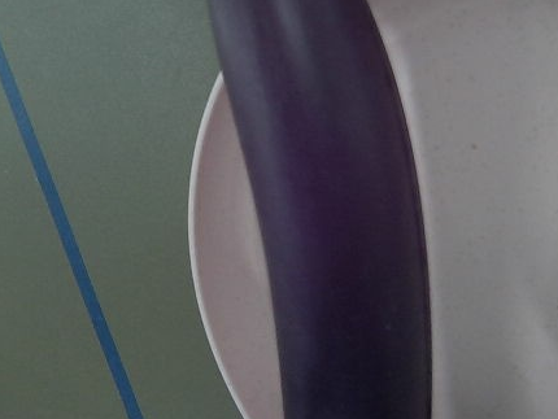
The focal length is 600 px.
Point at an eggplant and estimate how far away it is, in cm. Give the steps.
Pixel: (325, 261)
Opposite edges: (254, 202), (415, 174)
Size in the image = sqrt((415 - 254)^2 + (202 - 174)^2) = 163 px
Real size: about 3.5 cm
Distance = focal length * real size / size in the image = 600 * 3.5 / 163 = 12.9 cm
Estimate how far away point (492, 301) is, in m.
0.18
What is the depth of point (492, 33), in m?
0.17
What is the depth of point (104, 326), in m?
0.29
